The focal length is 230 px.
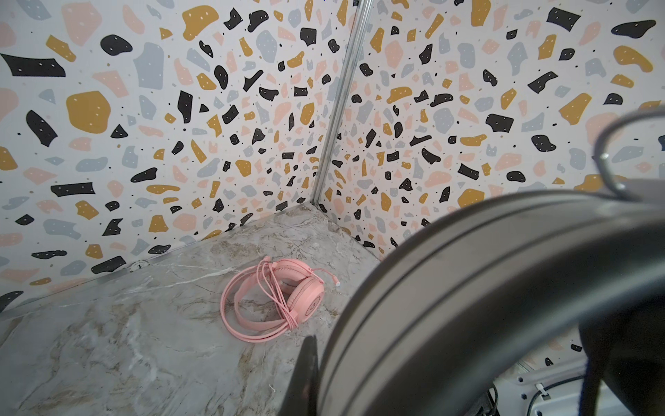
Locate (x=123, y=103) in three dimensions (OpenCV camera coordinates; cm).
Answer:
(-36.1, -19.0, 41.1)

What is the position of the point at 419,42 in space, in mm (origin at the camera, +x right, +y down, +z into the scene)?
(246, -440, 621)

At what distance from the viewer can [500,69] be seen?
0.54m

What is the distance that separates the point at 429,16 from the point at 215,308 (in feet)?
2.80

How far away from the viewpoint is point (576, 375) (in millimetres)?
267

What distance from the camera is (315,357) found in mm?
81

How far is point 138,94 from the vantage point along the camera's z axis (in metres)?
0.42

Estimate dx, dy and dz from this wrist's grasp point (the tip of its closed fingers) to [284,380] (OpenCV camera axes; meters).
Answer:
(-0.087, 0.251, 0.372)

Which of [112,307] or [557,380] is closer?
[557,380]

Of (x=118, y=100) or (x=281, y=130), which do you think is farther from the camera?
(x=281, y=130)

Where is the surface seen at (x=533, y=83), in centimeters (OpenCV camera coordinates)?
(45.6, -28.1, 51.5)

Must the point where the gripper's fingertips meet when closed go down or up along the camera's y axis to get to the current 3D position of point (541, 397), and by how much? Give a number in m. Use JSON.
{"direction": "down", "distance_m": 0.148}

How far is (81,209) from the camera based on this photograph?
446mm

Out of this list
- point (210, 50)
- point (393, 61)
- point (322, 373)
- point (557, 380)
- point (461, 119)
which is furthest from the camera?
point (393, 61)

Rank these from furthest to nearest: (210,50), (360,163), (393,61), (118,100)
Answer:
(360,163) → (393,61) → (210,50) → (118,100)

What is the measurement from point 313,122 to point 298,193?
0.862ft

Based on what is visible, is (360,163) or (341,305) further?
(360,163)

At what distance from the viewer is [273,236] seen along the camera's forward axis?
758mm

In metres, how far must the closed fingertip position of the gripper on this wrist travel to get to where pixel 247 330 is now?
0.49

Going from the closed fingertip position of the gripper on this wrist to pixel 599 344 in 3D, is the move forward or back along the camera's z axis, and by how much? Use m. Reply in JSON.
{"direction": "forward", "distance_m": 0.018}

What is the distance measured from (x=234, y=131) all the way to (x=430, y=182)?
1.867ft

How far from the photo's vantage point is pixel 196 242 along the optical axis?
0.68 metres

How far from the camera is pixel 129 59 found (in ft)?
1.27

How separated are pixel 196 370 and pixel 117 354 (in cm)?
14.2

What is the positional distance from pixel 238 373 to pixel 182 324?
156 millimetres

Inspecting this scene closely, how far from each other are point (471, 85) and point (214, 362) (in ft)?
2.72

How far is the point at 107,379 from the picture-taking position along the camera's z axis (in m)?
0.40
